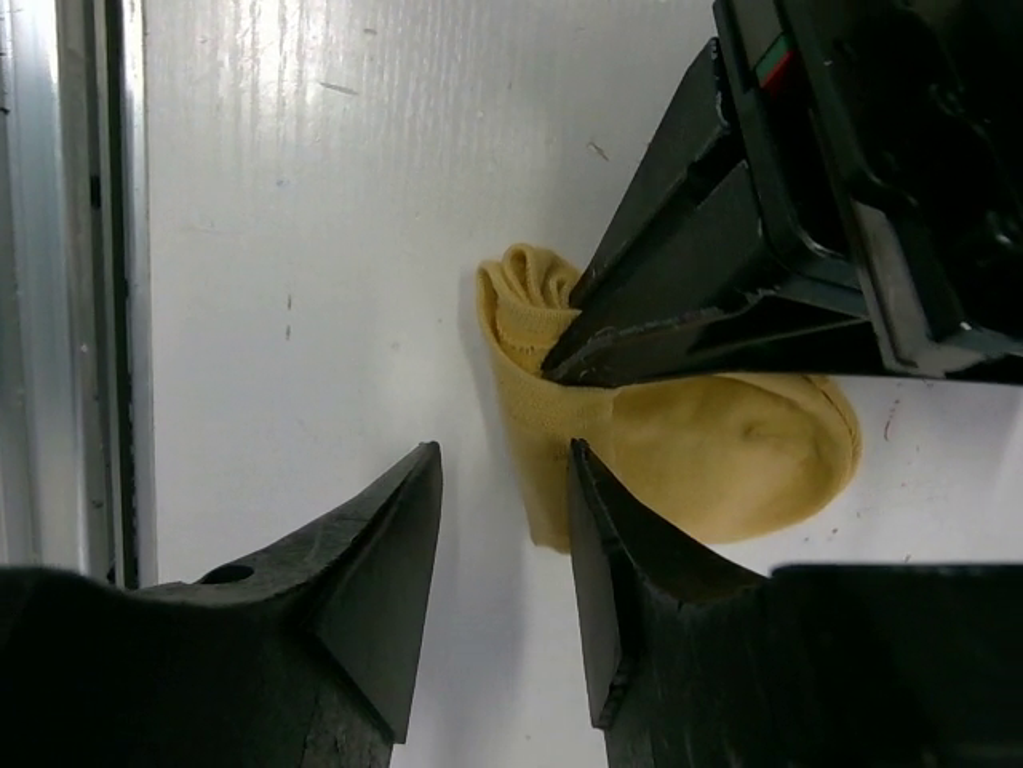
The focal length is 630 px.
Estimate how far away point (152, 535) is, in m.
0.169
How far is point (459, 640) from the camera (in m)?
0.191
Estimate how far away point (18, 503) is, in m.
0.159
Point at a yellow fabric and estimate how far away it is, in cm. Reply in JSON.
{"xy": [732, 456], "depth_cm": 17.1}
